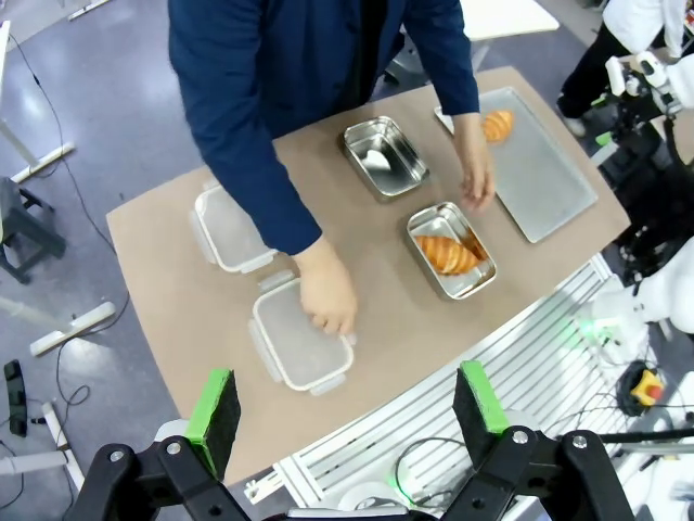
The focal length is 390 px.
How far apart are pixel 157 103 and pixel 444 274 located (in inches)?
76.42

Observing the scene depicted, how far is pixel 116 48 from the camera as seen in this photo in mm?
2048

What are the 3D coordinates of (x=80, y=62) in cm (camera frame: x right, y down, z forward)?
(-181.4, -139.0, 198.0)

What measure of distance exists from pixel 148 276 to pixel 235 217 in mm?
211

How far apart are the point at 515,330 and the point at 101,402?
5.245 feet

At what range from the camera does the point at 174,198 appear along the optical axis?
0.76 meters

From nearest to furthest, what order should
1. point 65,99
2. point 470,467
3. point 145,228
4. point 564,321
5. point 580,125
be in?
point 145,228, point 470,467, point 564,321, point 65,99, point 580,125

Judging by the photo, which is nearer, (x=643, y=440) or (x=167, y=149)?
(x=643, y=440)

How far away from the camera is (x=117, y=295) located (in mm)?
1545

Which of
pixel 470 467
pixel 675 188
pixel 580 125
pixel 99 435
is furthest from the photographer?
pixel 580 125

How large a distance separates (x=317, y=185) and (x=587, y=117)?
2.49 meters

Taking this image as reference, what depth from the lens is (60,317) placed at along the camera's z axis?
4.816 ft

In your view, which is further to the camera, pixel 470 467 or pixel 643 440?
pixel 470 467

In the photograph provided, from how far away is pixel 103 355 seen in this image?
1451mm

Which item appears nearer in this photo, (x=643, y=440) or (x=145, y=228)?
(x=643, y=440)

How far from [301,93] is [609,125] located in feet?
8.82

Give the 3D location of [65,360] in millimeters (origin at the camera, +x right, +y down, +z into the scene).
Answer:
(-1261, 423, 1411)

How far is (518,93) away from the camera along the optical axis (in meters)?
0.99

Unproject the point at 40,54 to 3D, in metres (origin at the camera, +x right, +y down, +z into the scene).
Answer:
(-2.308, -1.594, 1.982)

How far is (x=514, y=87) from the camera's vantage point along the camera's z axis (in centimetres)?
101.1

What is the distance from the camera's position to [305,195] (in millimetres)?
796

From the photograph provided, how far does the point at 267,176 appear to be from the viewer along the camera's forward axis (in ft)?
1.86

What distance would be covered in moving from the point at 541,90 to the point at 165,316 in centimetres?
268.9
